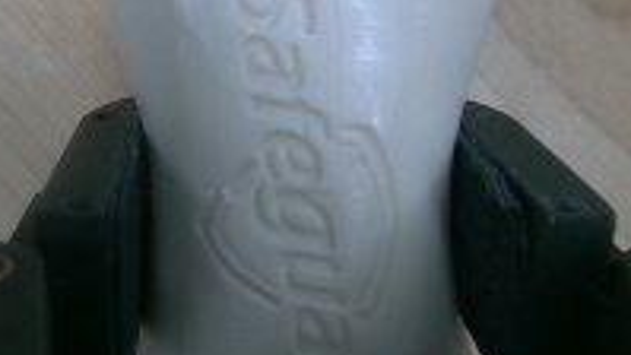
Please report the distance between the lens and the surface at x=118, y=267.
(a) 69 millimetres (b) 33 millimetres (c) 8 millimetres (d) 16 millimetres
Answer:
a
Using depth, how far is the surface at x=388, y=166 from the surface at x=550, y=1?
(a) 37 millimetres (b) 137 millimetres (c) 71 millimetres (d) 262 millimetres
Answer:
c
distance camera the surface at x=144, y=137
(a) 49 millimetres (b) 83 millimetres
Answer:
b
Out of the surface at x=550, y=1 and the surface at x=388, y=166, which is closer in?
(a) the surface at x=550, y=1 (b) the surface at x=388, y=166
Answer:
b
What depth does the camera see the surface at x=156, y=334 at?
(a) 78 millimetres (b) 160 millimetres (c) 38 millimetres
Answer:
a
how far away is the surface at x=534, y=166 from the camera in this shot
(a) 138 millimetres (b) 80 millimetres (c) 237 millimetres
Answer:
b
